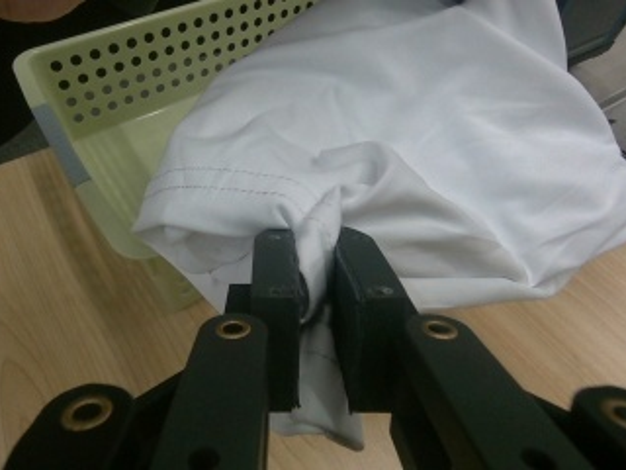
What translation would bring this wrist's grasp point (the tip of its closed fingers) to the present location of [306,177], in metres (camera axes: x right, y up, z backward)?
(-0.001, 0.022, -0.004)

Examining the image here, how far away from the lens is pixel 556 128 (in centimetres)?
16.6

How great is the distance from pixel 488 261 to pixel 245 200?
69 millimetres

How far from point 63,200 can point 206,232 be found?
0.265 metres

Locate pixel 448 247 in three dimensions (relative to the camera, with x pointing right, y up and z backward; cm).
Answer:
(3.7, -0.3, -12.0)

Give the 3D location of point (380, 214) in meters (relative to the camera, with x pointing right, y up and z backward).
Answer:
(0.018, 0.006, -0.117)

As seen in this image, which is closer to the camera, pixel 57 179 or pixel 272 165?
pixel 272 165

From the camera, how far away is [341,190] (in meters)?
0.115

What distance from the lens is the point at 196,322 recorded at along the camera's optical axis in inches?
10.53

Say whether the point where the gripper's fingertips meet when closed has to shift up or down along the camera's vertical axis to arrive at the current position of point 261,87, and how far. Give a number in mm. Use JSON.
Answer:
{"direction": "up", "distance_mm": 60}

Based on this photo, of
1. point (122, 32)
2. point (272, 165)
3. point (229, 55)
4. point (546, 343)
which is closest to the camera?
point (272, 165)

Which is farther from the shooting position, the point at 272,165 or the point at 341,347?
the point at 272,165

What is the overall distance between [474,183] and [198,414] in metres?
0.124

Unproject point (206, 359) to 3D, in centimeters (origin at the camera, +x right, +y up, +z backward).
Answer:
(-1.6, -1.8, -6.1)

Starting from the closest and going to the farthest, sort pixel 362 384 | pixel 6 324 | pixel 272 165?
1. pixel 362 384
2. pixel 272 165
3. pixel 6 324

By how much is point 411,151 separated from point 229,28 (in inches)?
11.59

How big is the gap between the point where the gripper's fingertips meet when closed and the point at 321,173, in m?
0.025

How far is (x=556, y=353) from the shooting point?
0.283 meters

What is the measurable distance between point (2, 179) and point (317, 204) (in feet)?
1.082

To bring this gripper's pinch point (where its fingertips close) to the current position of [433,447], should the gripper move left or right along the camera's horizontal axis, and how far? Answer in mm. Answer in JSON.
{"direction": "right", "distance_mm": 19}

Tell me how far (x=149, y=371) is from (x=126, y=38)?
0.252m

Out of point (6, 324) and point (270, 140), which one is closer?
point (270, 140)

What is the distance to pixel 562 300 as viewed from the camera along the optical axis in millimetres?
308

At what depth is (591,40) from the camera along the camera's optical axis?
1637 mm

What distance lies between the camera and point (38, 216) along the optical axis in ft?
0.991

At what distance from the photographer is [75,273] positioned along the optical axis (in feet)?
0.911

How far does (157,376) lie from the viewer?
9.65 inches
